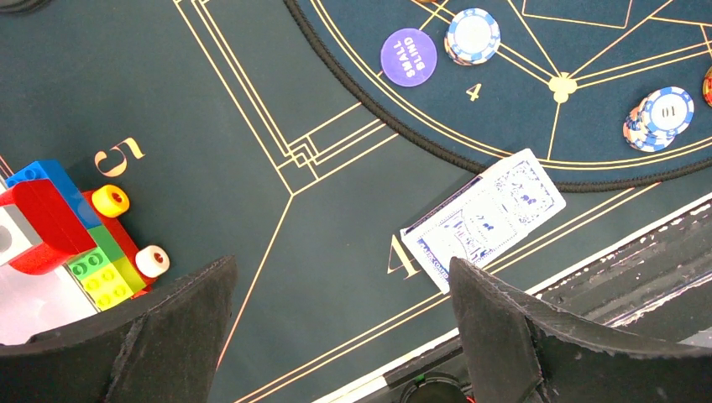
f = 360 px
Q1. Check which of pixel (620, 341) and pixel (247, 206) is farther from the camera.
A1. pixel (247, 206)

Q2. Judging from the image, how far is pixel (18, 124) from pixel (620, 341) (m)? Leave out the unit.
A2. 0.446

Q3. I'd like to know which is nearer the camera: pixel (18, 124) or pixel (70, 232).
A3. pixel (70, 232)

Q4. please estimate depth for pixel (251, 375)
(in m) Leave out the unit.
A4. 0.358

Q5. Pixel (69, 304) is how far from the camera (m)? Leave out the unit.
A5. 0.344

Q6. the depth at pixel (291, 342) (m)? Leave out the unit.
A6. 0.352

